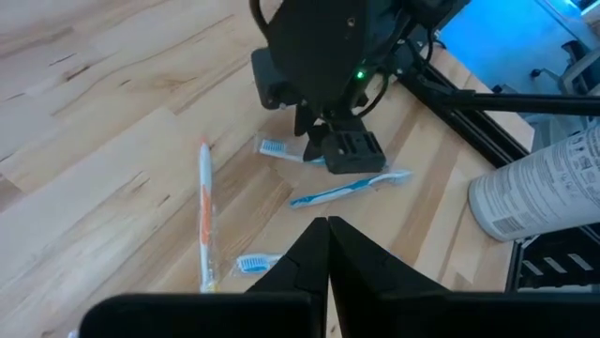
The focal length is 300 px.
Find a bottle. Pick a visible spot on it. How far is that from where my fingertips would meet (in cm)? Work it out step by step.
Where the fingertips would meet: at (330, 225), depth ≈ 11.0 cm
Bottle: at (536, 197), depth ≈ 37.6 cm
Forward = object depth − fingertip depth = 37.6 − 11.0 = 26.6 cm
Right of the fingertips ≈ 28.4 cm
Down from the fingertips ≈ 1.3 cm
Distance = √(forward² + right² + down²) = √(26.6² + 28.4² + 1.3²) = 38.9 cm
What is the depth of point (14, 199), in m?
0.252
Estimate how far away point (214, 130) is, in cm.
35.0
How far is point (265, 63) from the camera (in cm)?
25.8
